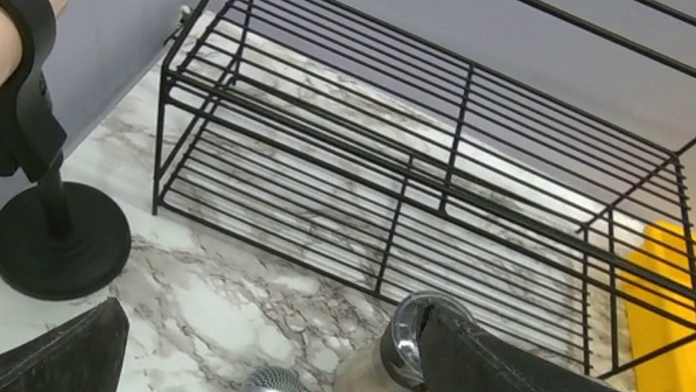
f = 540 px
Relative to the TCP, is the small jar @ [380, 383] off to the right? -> yes
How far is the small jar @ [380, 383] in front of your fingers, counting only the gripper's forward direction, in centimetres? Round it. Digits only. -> 8
